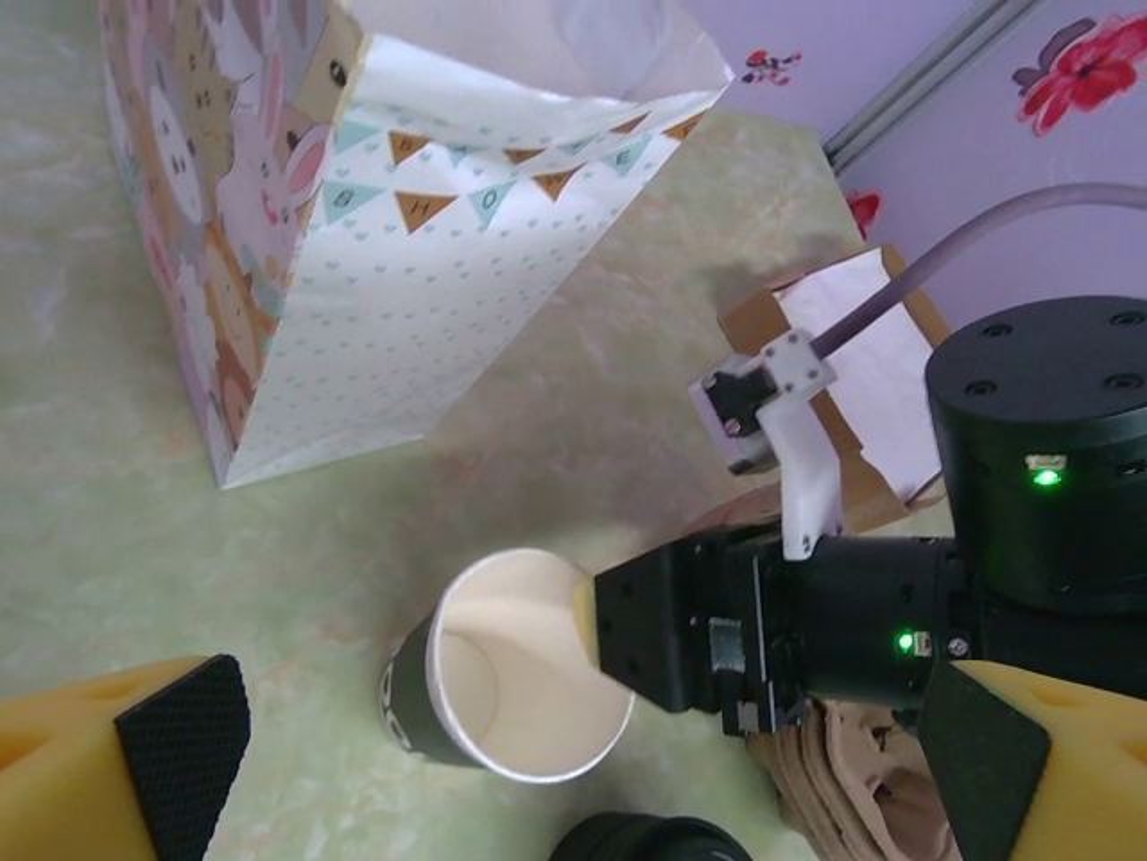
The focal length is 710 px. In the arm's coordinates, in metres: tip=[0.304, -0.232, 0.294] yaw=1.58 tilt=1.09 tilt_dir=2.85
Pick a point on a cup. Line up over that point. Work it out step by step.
Cup: pixel (606, 834)
Where the gripper would land: (272, 759)
Gap right in the image ≈ 0.152 m
Gap up in the image ≈ -0.027 m
Image right, in the arm's axes = (cos(yaw), sin(yaw)) = (cos(1.58), sin(1.58)) = (-0.009, 1.000)
Image up, in the arm's axes = (-sin(yaw), cos(yaw)) = (-1.000, -0.009)
Move = gap right * image right + gap up * image up = 0.152 * (-0.009, 1.000) + (-0.027) * (-1.000, -0.009) = (0.026, 0.152) m
New position = tip + move = (0.304, -0.232) + (0.026, 0.152) = (0.330, -0.080) m
Distance to move = sqrt(0.026^2 + 0.152^2) = 0.154 m
Lined up before moving (within 0.02 m)? 0.154 >= 0.02, so no
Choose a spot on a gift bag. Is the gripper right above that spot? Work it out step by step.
Gift bag: pixel (368, 183)
Where the gripper would land: (272, 759)
Gap right in the image ≈ -0.035 m (measured in the arm's xy plane; from this camera angle, the point appears right of the landing spot)
Gap up in the image ≈ 0.118 m
Image right, in the arm's axes = (cos(yaw), sin(yaw)) = (cos(1.58), sin(1.58)) = (-0.009, 1.000)
Image up, in the arm's axes = (-sin(yaw), cos(yaw)) = (-1.000, -0.009)
Move = gap right * image right + gap up * image up = -0.035 * (-0.009, 1.000) + 0.118 * (-1.000, -0.009) = (-0.118, -0.036) m
New position = tip + move = (0.304, -0.232) + (-0.118, -0.036) = (0.186, -0.268) m
Distance to move = sqrt((-0.118)^2 + (-0.036)^2) = 0.123 m
Lined up (within 0.02 m)? 0.123 >= 0.02, so no
